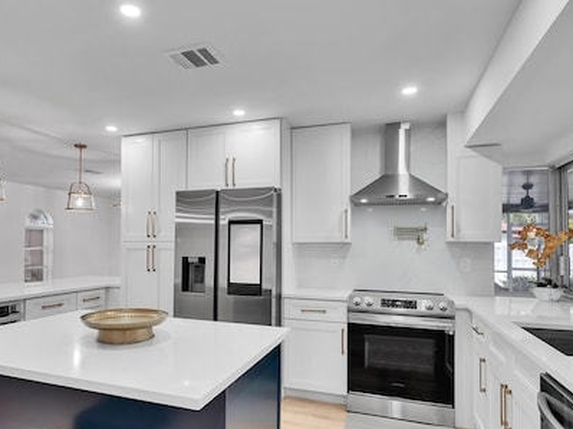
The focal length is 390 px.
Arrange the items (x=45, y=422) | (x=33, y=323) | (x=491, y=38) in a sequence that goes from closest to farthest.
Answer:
(x=45, y=422) < (x=33, y=323) < (x=491, y=38)

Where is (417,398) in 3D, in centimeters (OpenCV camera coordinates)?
(99, 143, 307)

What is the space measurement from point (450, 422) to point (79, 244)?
7.60 m

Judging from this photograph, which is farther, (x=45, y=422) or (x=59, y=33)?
(x=59, y=33)

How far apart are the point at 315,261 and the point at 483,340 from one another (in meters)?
1.73

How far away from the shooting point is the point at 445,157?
3.77 meters

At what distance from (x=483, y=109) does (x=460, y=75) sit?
275 millimetres

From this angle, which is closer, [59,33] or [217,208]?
[59,33]

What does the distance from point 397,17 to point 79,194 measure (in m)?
3.23

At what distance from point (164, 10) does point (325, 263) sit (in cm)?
271

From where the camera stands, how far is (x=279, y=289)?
3423mm

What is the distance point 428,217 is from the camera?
3.79m

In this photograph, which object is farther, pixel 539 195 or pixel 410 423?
pixel 539 195

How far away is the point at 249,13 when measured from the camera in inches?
77.9

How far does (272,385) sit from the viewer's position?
1.80m

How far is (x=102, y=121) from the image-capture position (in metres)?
3.46

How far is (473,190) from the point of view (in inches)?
134

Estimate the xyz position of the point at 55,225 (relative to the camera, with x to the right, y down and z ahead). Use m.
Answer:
(-4.63, 0.23, 7.40)

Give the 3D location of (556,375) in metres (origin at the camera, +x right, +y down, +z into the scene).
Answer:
(0.93, 0.56, 1.44)

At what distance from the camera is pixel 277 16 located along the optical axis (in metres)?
2.01

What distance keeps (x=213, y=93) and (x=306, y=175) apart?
122cm

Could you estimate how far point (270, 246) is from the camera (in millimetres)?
3298

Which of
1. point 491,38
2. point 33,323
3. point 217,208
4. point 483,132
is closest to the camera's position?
point 33,323
